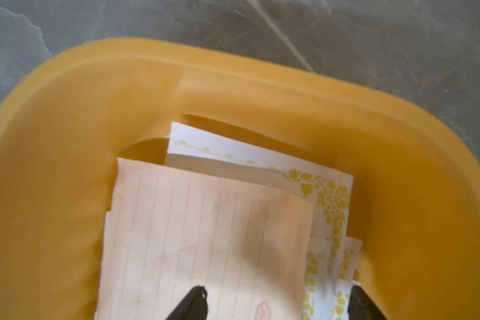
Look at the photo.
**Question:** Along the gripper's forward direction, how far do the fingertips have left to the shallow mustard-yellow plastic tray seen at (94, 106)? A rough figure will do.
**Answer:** about 27 millimeters

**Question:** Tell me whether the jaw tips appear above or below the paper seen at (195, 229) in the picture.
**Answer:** below

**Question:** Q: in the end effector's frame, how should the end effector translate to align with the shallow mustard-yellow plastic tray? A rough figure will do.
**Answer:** 69 millimeters left, then 66 millimeters up

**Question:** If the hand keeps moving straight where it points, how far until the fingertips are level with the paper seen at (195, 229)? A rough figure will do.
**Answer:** about 29 millimeters

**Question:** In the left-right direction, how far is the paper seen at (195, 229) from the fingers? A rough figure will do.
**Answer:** 39 millimeters left

